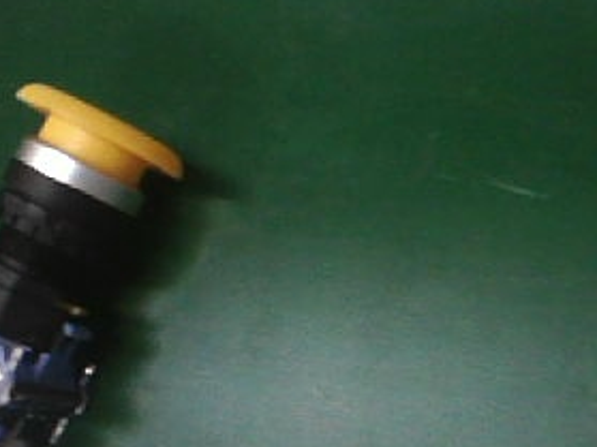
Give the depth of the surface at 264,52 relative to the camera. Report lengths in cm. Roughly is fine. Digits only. 26
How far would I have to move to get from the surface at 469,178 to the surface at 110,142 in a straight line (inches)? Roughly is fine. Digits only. 3
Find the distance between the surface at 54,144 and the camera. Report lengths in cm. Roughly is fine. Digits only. 23
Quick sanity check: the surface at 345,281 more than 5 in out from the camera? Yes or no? yes
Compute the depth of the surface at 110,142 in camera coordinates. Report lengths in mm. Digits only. 231
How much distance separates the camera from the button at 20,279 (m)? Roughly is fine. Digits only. 0.22
